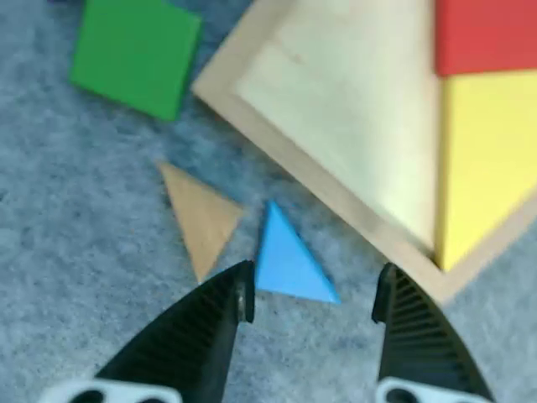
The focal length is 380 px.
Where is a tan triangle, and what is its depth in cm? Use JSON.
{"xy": [201, 218], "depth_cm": 13.8}
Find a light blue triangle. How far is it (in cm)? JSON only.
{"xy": [289, 265], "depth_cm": 14.3}
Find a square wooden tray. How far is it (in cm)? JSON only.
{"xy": [336, 108], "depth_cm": 13.2}
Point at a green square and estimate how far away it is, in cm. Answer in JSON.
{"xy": [133, 54], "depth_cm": 12.2}
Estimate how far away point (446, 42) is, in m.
0.119
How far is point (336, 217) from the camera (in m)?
0.145
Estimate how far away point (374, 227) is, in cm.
13.6
